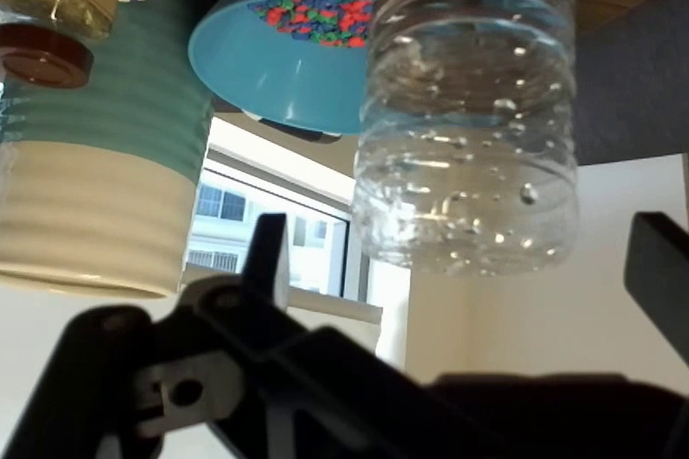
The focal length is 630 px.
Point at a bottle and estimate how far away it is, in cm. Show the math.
Pixel: (466, 162)
Endpoints: (368, 55), (573, 55)
Size in pixels = 573 − 368 = 205 px
Actual size ≈ 5.8 cm
Distance from the camera = focal length × actual size ÷ size in pixels = 630 × 5.8 ÷ 205 = 17.8 cm
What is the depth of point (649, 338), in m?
1.149
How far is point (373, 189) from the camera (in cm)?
17.4
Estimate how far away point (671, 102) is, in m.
1.044
